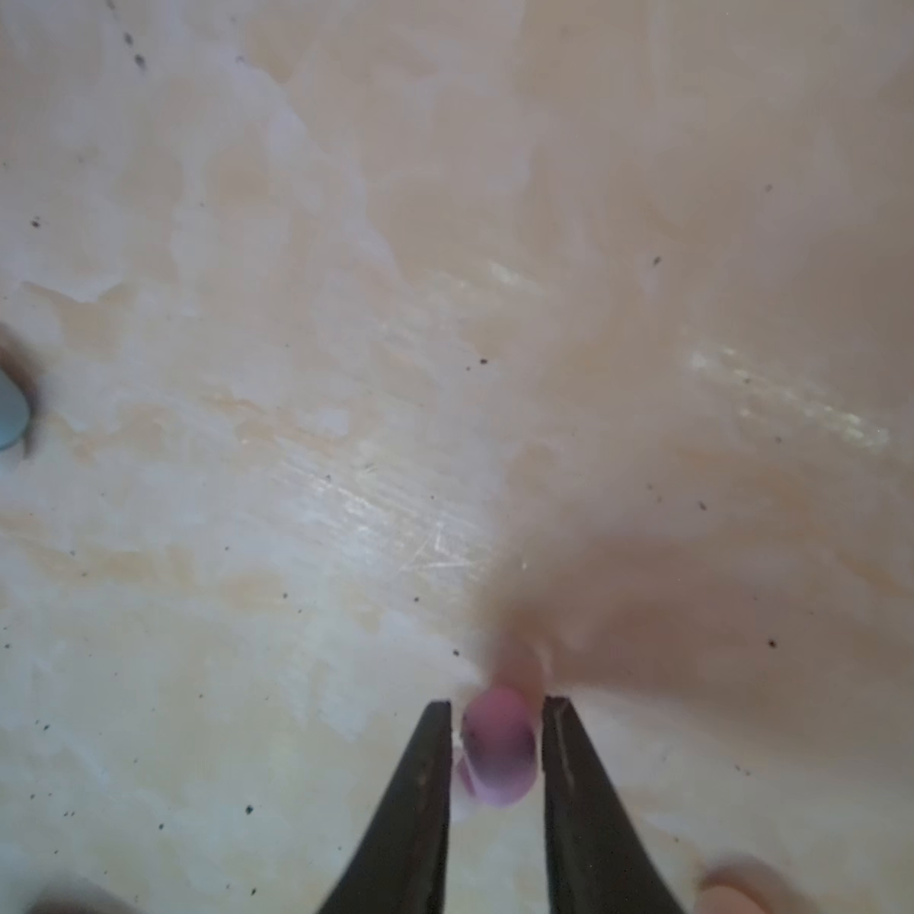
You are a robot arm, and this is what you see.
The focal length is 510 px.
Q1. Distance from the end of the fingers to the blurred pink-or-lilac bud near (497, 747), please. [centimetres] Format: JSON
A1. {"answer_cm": 0.3}

